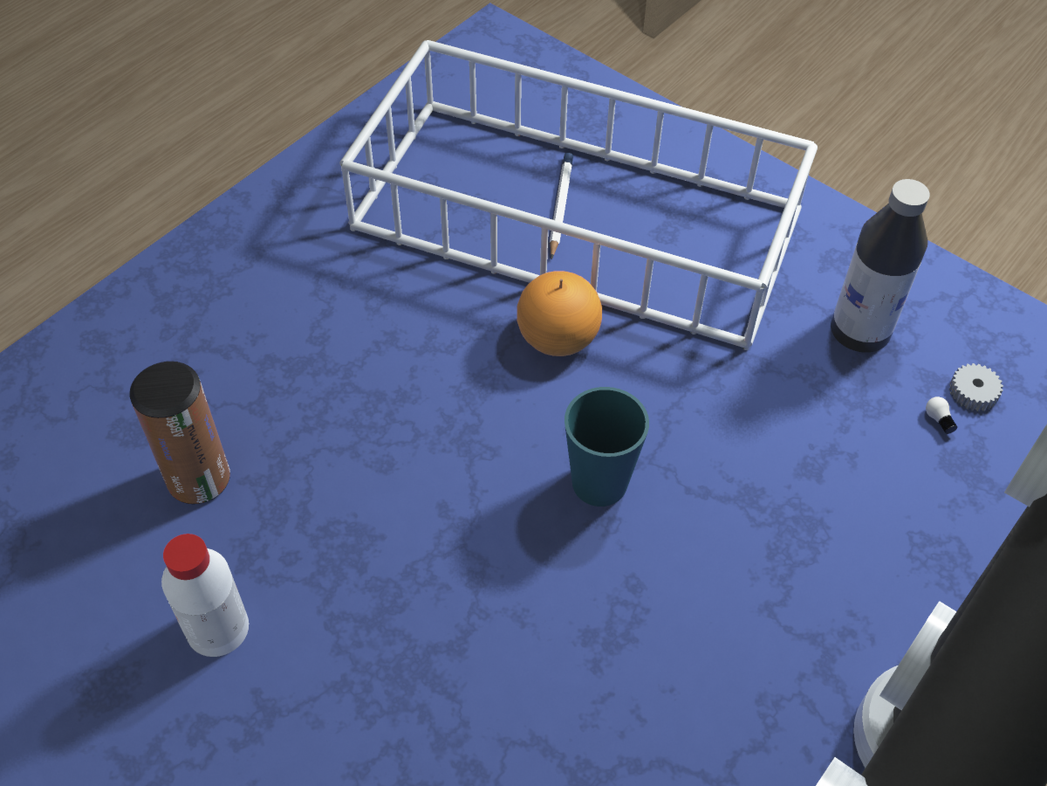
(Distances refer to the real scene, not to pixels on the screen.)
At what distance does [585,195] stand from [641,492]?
1.159 ft

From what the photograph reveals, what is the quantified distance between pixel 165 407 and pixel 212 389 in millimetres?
177

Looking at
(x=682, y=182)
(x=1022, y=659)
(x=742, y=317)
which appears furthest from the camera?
(x=682, y=182)

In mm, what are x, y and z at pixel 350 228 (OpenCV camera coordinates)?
(-171, -162, 1215)

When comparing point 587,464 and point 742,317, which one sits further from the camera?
point 742,317

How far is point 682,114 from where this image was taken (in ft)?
3.912

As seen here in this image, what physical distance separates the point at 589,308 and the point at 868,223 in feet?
0.813

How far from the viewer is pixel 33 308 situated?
2255 millimetres

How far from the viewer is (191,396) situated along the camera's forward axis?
93.3cm

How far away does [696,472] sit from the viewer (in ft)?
3.459

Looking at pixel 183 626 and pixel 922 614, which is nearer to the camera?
pixel 183 626

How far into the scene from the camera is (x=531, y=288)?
1.091m

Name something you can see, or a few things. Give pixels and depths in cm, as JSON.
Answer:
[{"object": "can", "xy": [181, 431], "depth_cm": 94.4}, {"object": "pencil", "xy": [561, 200], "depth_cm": 123.1}]

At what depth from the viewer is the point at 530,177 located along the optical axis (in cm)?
126.3

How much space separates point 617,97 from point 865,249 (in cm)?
30.4

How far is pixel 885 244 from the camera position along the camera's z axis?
1031 millimetres

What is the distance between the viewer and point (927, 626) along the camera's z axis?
0.812 meters

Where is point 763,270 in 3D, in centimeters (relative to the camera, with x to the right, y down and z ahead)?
(20.8, -10.6, 107.2)
